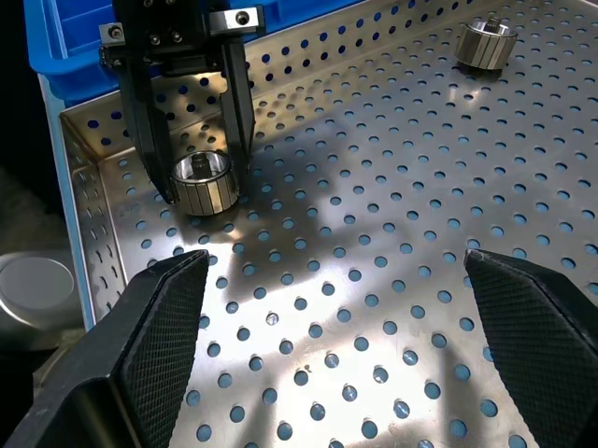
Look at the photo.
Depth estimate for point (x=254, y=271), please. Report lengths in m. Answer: I'd say 0.190m.
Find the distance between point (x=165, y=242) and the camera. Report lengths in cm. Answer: About 20.8cm.
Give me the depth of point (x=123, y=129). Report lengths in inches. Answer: That's 9.5in.
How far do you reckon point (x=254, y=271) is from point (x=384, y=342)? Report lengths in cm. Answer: 7.2cm
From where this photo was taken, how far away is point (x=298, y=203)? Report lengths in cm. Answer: Depth: 21.2cm.
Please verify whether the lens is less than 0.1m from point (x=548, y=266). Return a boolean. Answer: False
